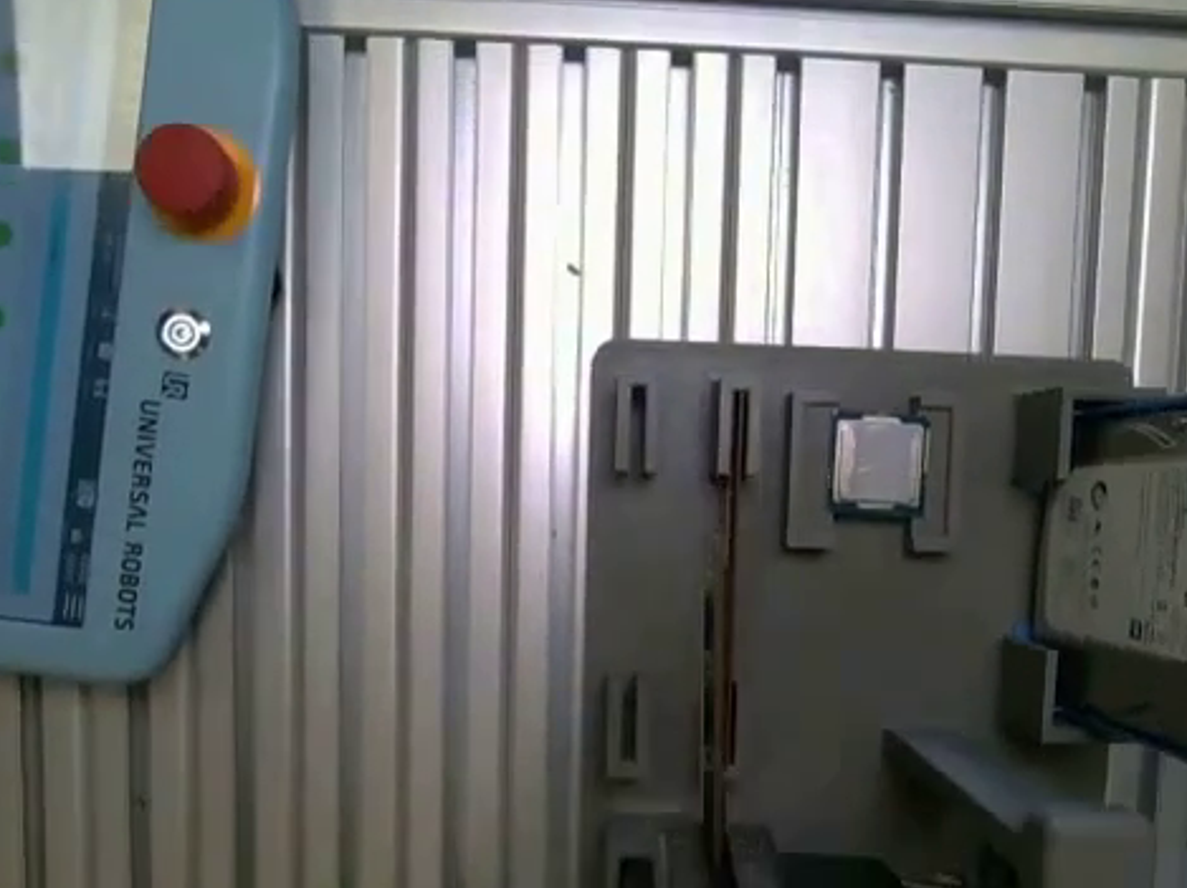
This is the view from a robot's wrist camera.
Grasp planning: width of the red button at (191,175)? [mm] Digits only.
39
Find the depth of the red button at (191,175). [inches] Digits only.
12.3
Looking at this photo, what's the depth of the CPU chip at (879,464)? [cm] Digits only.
36.5
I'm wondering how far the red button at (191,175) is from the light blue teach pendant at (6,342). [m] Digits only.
0.090
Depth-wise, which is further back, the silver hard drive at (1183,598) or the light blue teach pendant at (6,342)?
light blue teach pendant
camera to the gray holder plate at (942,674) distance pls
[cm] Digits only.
38.4
